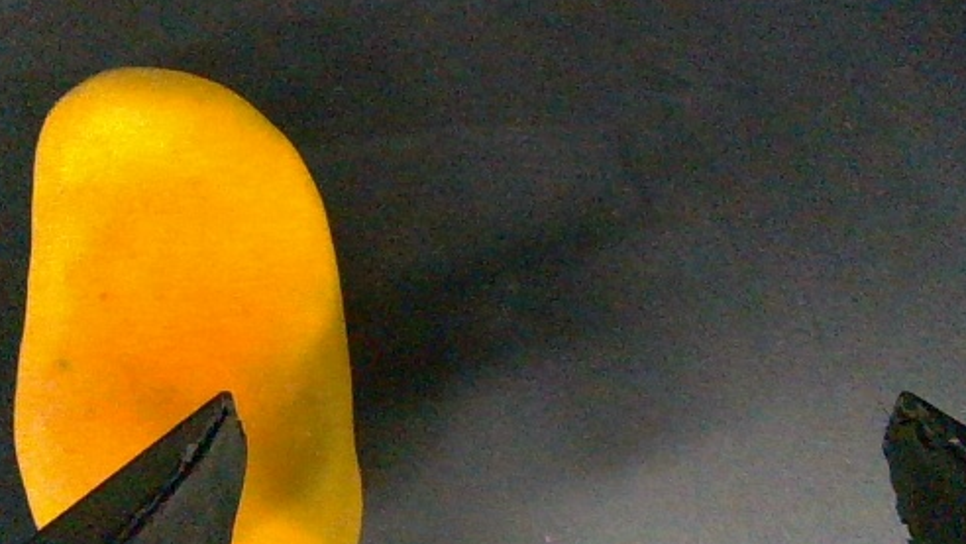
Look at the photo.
From the wrist camera view, how far is the mango located at 175,346 from the fingertips? In inches, please. Reply in plain English.

2.7 inches, roughly.

